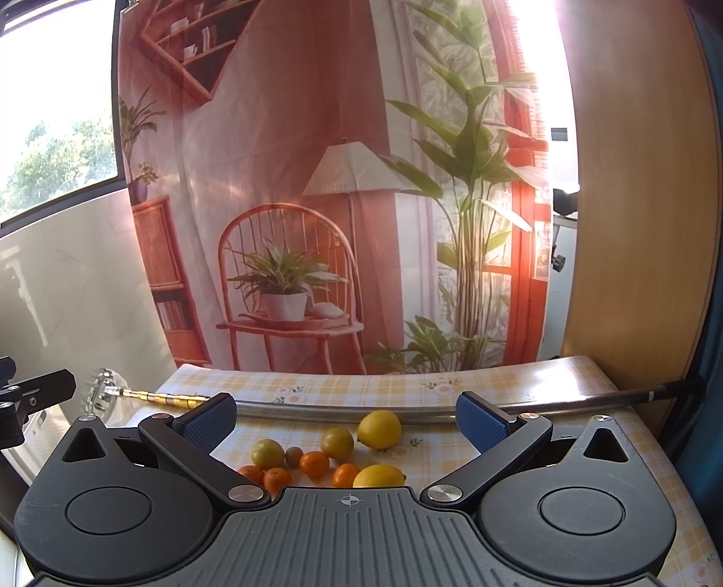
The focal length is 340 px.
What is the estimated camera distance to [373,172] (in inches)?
29.20

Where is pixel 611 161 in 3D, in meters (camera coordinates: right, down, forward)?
(0.481, -0.282, 0.426)

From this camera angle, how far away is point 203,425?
0.103 m

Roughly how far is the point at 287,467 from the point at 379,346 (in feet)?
1.814

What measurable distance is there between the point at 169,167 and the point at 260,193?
1.082 feet

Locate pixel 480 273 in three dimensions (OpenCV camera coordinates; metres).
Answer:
(0.327, -0.104, 0.784)

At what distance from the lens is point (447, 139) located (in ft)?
2.199

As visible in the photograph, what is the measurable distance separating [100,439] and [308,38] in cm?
89.7

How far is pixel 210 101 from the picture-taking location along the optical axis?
2.403 ft

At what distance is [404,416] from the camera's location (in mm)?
496

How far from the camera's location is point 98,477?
5.1 cm

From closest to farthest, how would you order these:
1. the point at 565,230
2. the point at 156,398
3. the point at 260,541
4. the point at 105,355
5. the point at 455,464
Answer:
the point at 260,541, the point at 455,464, the point at 156,398, the point at 565,230, the point at 105,355

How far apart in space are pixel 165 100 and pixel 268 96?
36.2 centimetres

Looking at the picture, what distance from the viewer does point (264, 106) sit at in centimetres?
71.6

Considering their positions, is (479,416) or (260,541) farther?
(479,416)

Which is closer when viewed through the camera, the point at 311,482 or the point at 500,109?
the point at 311,482

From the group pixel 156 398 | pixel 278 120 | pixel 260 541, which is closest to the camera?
pixel 260 541

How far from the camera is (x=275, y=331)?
3.279ft

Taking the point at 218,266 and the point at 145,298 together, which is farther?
the point at 145,298

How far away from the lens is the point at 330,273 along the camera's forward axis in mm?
883

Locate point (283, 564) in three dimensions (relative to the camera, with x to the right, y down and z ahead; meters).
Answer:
(-0.010, 0.037, 0.040)

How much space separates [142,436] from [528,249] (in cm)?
84.1

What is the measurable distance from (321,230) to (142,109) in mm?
732
